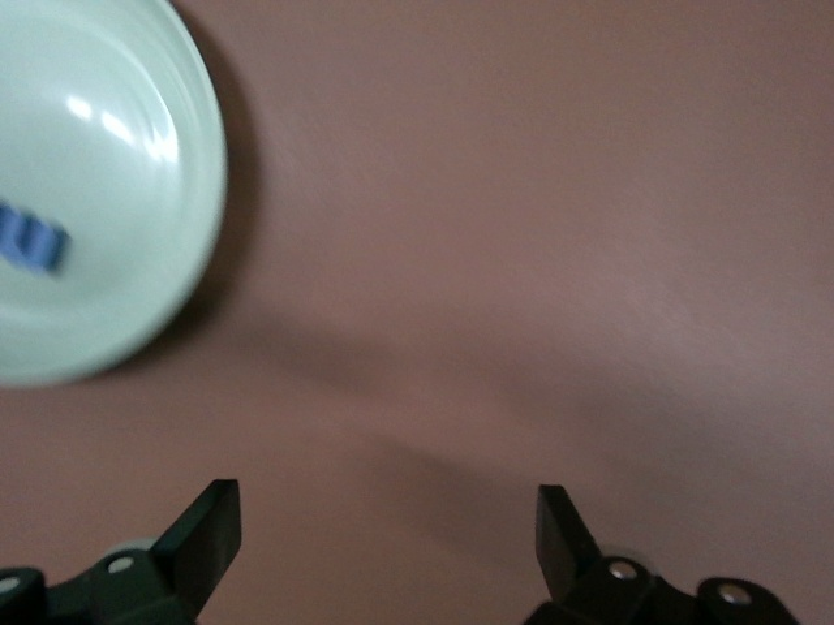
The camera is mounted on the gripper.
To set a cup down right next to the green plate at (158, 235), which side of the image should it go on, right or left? Left.
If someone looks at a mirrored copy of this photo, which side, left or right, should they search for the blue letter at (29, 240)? Right.
